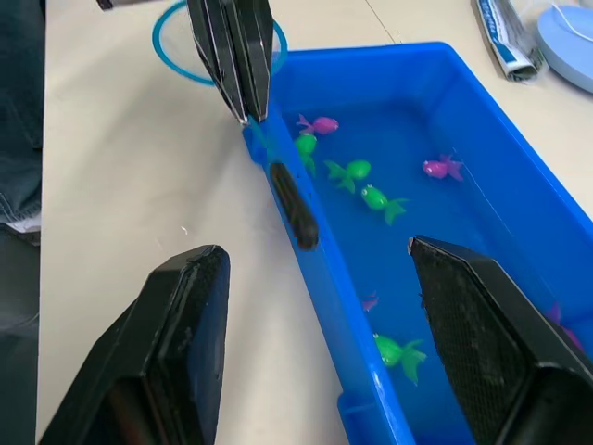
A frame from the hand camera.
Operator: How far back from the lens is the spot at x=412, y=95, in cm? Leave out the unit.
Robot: 34.2
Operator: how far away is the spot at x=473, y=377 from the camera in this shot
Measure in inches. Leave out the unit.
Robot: 2.7
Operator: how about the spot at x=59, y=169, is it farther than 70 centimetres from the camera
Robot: nope
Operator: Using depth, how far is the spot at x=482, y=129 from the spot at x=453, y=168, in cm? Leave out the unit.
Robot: 4.0
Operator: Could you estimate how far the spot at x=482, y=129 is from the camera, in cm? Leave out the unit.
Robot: 30.9
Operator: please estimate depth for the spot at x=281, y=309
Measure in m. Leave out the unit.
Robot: 0.258
